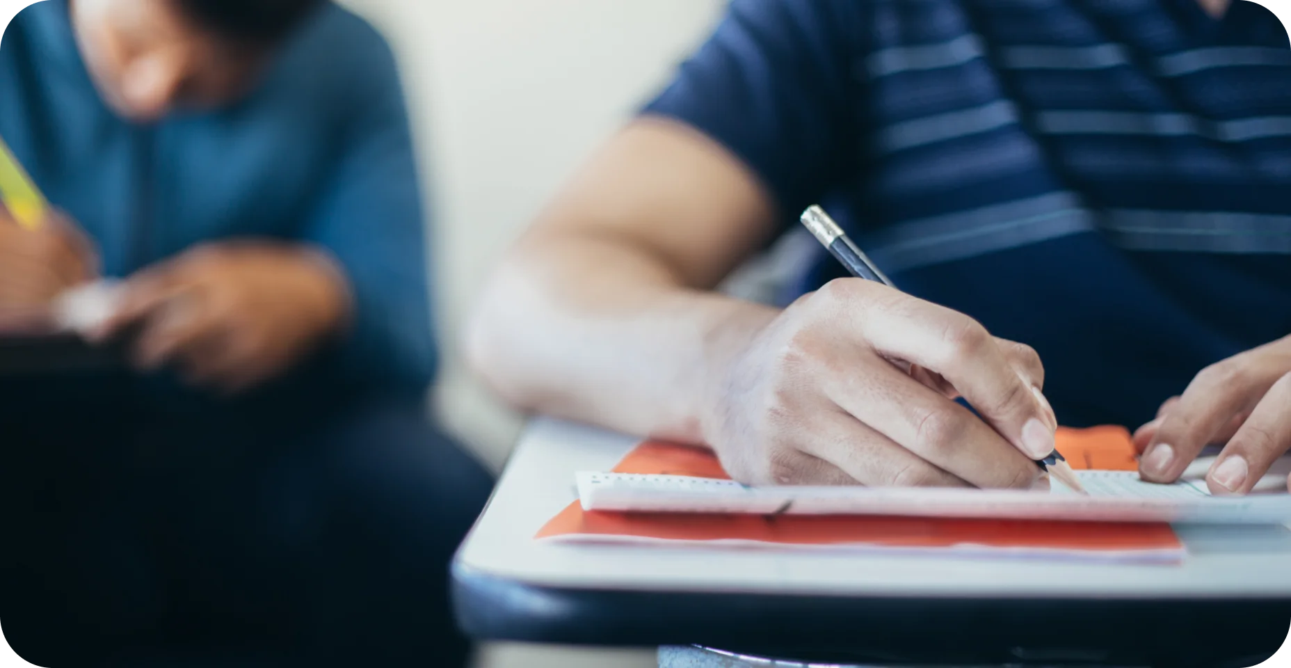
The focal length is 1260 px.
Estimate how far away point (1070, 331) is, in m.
0.56
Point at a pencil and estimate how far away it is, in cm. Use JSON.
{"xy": [874, 274], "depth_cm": 43.9}
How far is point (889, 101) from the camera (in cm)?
64.7
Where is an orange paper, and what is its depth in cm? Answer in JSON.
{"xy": [871, 530], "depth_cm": 36.6}
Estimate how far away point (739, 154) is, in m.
0.64
